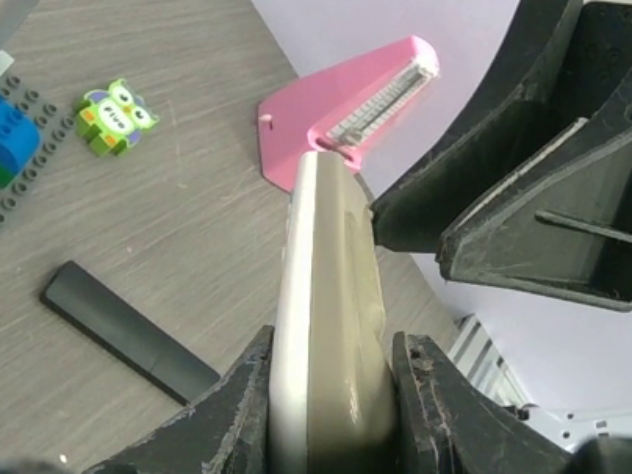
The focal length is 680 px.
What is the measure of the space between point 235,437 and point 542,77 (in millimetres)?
197

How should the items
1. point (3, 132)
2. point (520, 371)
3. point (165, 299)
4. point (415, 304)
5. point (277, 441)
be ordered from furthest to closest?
point (520, 371) → point (415, 304) → point (165, 299) → point (3, 132) → point (277, 441)

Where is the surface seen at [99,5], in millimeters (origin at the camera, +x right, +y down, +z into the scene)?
(-201, -216, 650)

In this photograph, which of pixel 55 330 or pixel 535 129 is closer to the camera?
pixel 535 129

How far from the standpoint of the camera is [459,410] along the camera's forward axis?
92 mm

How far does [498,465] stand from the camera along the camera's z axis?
0.071 meters

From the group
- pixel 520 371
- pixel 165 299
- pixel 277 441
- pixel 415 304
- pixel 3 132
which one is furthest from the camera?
pixel 520 371

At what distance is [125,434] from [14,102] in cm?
26.2

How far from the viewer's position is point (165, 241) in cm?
58.4

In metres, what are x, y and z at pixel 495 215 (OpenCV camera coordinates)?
(0.051, -0.006, 0.187)

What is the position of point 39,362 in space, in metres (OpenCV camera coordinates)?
(-0.184, 0.084, 0.462)

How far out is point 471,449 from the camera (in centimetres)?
7.7

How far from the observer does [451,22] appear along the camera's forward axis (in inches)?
30.72

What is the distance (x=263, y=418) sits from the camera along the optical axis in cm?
9.8

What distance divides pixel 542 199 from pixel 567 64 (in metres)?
0.078

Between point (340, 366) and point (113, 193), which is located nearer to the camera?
point (340, 366)

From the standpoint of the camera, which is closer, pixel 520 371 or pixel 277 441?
pixel 277 441

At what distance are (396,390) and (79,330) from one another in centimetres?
42.1

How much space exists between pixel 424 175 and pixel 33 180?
380 millimetres

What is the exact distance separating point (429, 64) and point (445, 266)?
498mm

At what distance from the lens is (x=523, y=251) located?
19.9 centimetres

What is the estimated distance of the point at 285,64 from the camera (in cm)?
84.2

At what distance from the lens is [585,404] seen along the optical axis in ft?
2.852
